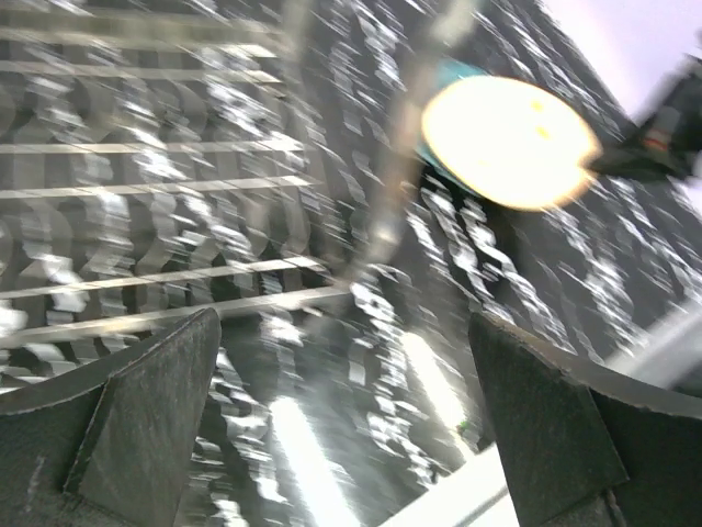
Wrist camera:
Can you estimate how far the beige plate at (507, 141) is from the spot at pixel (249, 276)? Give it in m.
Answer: approx 0.358 m
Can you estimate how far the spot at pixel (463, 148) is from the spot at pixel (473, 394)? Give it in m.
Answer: approx 0.287 m
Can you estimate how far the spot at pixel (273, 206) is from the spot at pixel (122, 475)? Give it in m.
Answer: approx 0.369 m
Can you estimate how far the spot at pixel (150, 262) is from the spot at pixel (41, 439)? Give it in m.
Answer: approx 0.346 m
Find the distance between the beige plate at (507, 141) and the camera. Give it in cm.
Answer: The beige plate at (507, 141) sits about 53.2 cm away.
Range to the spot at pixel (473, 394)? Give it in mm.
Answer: Approximately 430 mm.
